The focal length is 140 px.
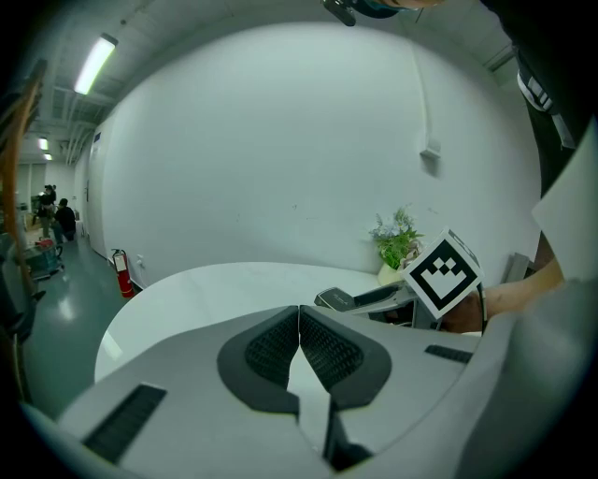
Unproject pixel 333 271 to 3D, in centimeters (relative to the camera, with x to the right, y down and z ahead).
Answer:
(13.7, 14.0, 53.9)

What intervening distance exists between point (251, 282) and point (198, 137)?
2.544ft

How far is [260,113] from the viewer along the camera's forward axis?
1.654 feet

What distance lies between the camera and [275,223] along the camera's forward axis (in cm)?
58.7

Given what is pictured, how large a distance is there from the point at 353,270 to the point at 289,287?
32.0cm

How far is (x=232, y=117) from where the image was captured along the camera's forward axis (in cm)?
52.2

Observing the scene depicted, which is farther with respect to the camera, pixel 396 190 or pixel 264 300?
pixel 396 190

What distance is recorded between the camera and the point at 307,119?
0.486 metres

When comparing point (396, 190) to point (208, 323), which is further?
point (396, 190)

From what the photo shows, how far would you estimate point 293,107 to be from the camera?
1.580 ft

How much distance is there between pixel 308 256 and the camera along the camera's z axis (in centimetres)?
59.2

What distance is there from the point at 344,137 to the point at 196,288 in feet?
2.329

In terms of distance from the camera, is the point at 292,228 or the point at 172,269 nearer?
the point at 292,228

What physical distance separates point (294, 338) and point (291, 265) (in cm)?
45.9

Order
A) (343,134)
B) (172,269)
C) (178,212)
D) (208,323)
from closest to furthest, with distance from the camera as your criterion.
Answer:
1. (208,323)
2. (343,134)
3. (178,212)
4. (172,269)

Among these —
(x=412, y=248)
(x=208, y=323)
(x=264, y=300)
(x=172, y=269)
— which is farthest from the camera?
(x=172, y=269)

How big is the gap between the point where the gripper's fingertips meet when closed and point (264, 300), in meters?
0.249

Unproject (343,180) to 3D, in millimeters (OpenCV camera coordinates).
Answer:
(176, -218, 516)

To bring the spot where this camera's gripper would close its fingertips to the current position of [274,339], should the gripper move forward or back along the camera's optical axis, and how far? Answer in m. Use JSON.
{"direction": "back", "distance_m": 0.039}

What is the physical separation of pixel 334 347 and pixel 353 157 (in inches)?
23.61

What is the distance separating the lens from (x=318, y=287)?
0.412 m

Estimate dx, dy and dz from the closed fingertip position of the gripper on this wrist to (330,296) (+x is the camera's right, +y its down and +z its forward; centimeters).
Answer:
(5.0, 5.6, 13.3)

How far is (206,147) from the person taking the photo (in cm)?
56.6

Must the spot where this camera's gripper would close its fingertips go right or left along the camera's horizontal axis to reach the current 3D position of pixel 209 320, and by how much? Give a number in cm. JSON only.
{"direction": "left", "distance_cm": 17.8}

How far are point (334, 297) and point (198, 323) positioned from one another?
262 mm

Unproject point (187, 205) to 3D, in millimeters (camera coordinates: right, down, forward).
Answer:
(-595, -166, 639)

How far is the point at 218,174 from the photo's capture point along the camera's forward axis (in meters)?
0.583
